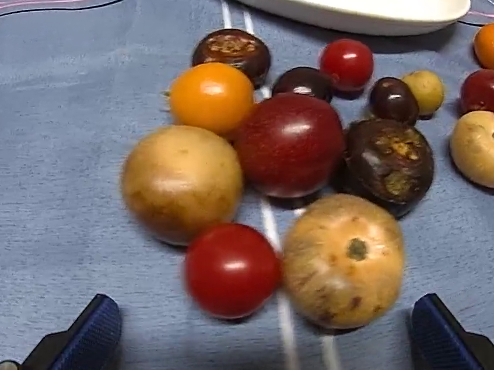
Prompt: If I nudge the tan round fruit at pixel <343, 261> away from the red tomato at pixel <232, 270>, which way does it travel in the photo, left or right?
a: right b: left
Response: a: right

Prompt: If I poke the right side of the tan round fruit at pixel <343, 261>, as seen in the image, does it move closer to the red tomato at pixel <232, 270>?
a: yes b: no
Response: a: yes

